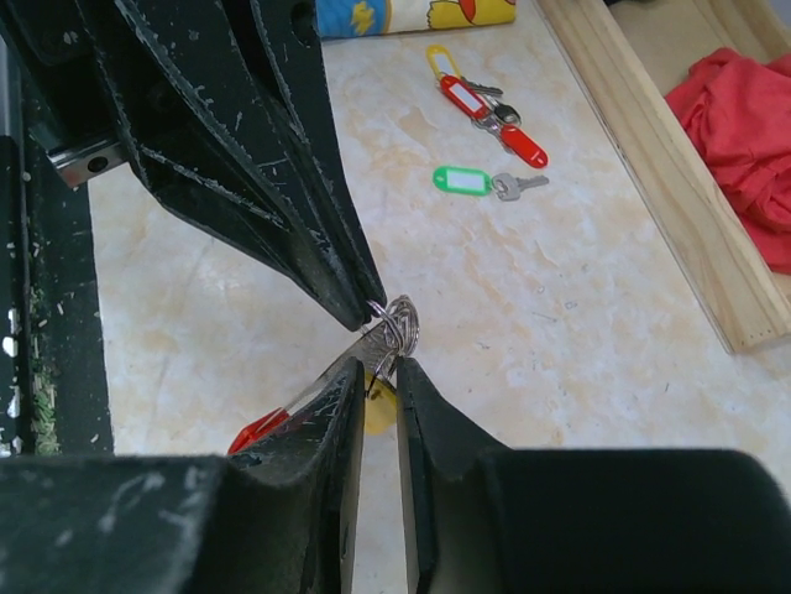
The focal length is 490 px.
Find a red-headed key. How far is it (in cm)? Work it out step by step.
Position in the image: (514, 139)
Opposite edges: (502, 128), (545, 165)
Size in pixels = √((545 - 502)² + (165 - 128)²) = 57 px
True size ≈ 4.8 cm
Distance from the camera = focal length × true size / size in pixels = 490 × 4.8 / 57 = 41.3 cm
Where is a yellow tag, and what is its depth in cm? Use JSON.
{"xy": [440, 61], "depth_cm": 42.9}
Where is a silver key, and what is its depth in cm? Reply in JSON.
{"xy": [509, 186], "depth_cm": 39.2}
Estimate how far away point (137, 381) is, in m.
0.27
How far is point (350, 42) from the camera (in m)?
0.41
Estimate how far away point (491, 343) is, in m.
0.33
